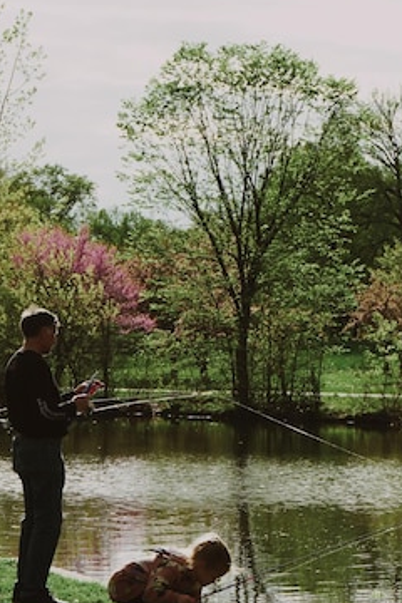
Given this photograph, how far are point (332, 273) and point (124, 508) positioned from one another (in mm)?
21016

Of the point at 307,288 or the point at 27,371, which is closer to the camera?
the point at 27,371

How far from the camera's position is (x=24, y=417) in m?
8.72

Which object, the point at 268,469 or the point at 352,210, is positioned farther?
the point at 352,210

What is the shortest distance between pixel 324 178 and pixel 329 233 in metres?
1.78

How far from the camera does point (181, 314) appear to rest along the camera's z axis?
122 ft

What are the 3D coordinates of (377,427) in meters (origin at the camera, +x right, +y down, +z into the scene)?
(4.50, 3.22, 32.30)

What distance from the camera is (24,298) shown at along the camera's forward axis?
36255mm

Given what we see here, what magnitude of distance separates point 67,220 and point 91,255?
3352 centimetres

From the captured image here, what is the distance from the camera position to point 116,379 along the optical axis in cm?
3768

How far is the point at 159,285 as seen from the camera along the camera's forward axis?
134ft

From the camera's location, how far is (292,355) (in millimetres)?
35658

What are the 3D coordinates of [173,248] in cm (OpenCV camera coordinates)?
(-84, -160, 3810)

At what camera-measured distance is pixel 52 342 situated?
884 centimetres

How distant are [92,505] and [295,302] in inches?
767

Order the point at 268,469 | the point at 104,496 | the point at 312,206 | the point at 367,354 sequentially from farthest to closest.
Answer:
the point at 312,206 > the point at 367,354 > the point at 268,469 > the point at 104,496

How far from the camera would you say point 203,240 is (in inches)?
1507

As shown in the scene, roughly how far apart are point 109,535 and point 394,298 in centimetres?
2546

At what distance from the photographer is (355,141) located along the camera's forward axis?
126 feet

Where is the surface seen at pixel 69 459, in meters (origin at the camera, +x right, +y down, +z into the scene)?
(-2.54, 3.05, 24.24)

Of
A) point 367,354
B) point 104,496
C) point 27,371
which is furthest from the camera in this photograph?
point 367,354

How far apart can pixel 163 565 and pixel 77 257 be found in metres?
30.8

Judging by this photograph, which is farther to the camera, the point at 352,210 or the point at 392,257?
the point at 352,210
